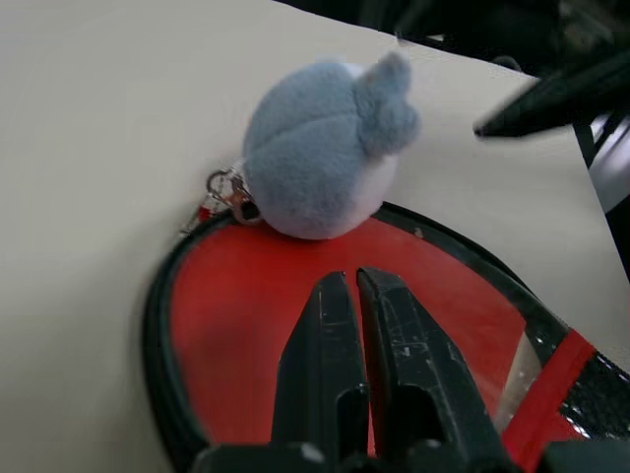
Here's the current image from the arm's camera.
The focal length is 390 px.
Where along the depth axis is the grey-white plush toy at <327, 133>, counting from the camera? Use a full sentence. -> The camera sees the grey-white plush toy at <327, 133> at a depth of 156 mm.
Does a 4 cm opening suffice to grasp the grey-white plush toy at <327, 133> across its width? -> no
